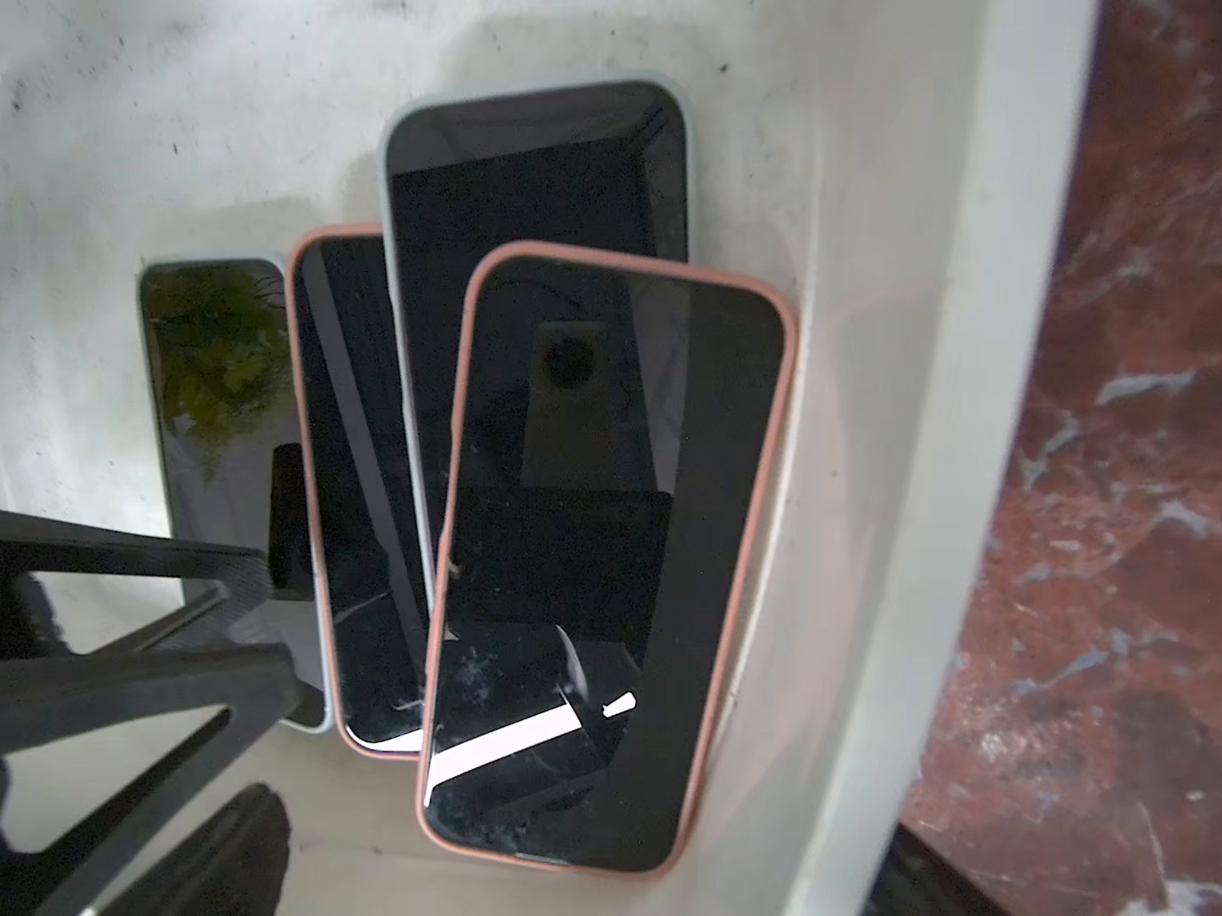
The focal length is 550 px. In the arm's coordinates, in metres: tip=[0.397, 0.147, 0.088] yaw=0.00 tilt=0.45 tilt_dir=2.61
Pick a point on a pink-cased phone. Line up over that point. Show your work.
Pink-cased phone: pixel (519, 250)
Spot straight below the gripper: (624, 666)
Offset right in the picture ≈ -0.026 m
Offset up in the picture ≈ 0.091 m
Picture right, in the arm's axes = (cos(yaw), sin(yaw)) = (cos(0.00), sin(0.00)) = (1.000, 0.000)
Picture up, in the arm's axes = (-sin(yaw), cos(yaw)) = (0.000, 1.000)
Move = offset right × picture right + offset up × picture up = -0.026 × (1.000, 0.000) + 0.091 × (0.000, 1.000) = (-0.026, 0.091) m
New position = tip + move = (0.397, 0.147) + (-0.026, 0.091) = (0.371, 0.238) m
Length of the move = √((-0.026)² + 0.091²) = 0.095 m
Already lined up (within 0.02 m)? 0.095 ≥ 0.02, so no
